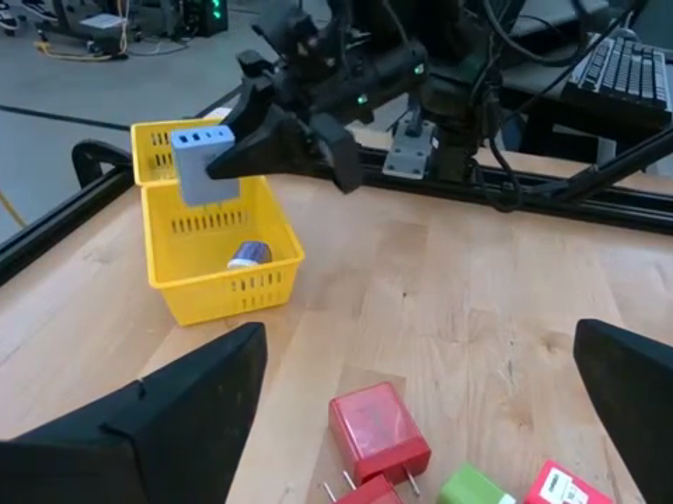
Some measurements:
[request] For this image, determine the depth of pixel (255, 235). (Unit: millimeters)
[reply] 472 mm
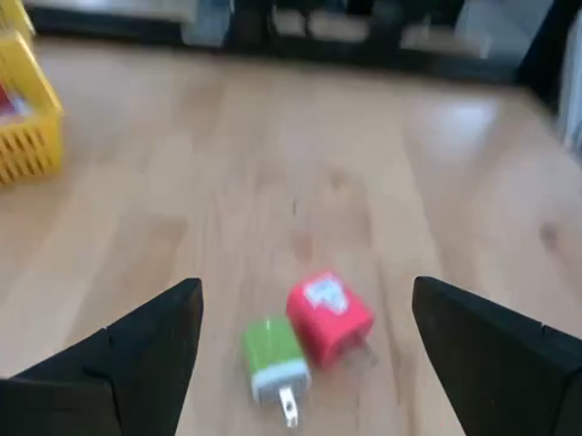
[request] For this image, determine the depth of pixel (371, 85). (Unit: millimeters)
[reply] 484 mm
